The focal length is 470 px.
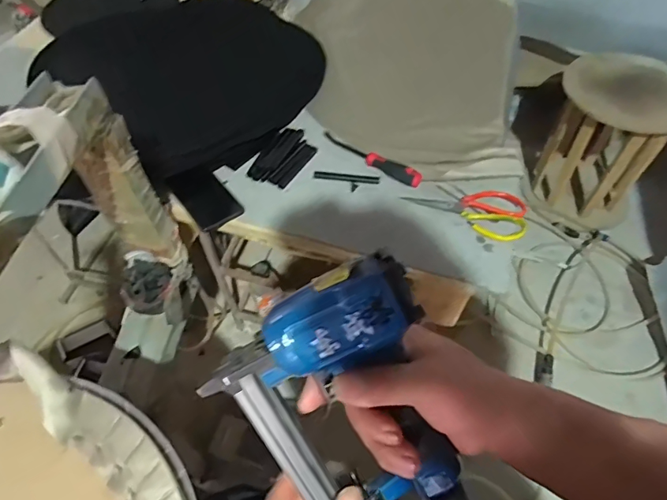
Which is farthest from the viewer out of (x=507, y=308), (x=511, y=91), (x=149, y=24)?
(x=511, y=91)

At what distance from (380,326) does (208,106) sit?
102.2cm

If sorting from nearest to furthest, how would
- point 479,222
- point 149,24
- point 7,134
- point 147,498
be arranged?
point 7,134 → point 147,498 → point 479,222 → point 149,24

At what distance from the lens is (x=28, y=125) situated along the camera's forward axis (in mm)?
428

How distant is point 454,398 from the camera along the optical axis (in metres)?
0.292

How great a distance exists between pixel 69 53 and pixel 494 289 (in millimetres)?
1000

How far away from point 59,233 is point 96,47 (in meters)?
0.606

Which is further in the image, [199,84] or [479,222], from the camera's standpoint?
[199,84]

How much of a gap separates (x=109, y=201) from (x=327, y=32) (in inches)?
26.13

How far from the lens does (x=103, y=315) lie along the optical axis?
1.210 meters

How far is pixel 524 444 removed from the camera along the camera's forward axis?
320 mm

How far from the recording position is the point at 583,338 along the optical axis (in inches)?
44.70

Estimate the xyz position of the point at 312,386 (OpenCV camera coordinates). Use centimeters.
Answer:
(-1.4, 8.9, 30.5)

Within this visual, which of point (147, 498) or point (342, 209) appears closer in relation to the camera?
point (147, 498)

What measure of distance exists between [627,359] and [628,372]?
1.36 inches

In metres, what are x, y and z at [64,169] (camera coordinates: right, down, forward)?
(-0.262, -0.079, 0.456)

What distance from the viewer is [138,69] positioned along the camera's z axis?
1080 millimetres

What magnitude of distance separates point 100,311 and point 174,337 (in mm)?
610

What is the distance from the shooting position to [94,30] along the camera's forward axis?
1.022 meters

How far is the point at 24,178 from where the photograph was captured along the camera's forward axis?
0.417 m

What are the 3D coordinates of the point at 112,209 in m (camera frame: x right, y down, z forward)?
(-0.301, -0.055, 0.638)

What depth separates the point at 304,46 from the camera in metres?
1.080

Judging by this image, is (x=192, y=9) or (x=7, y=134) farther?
(x=192, y=9)
